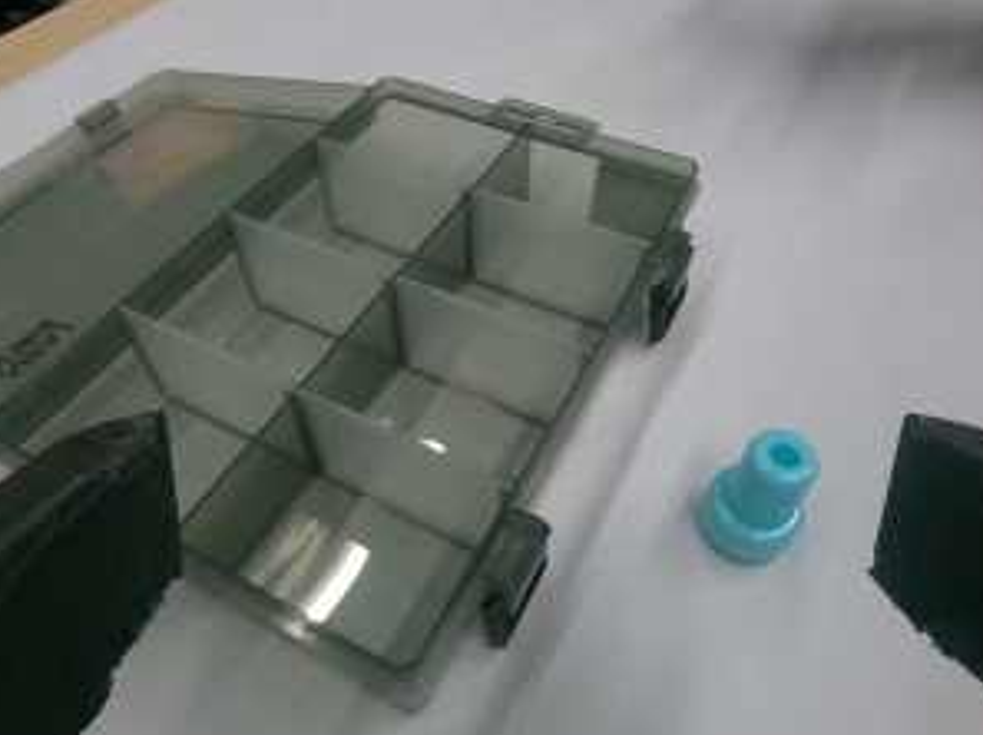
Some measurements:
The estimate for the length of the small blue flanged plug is 38 mm.
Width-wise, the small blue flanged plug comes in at 25 mm.
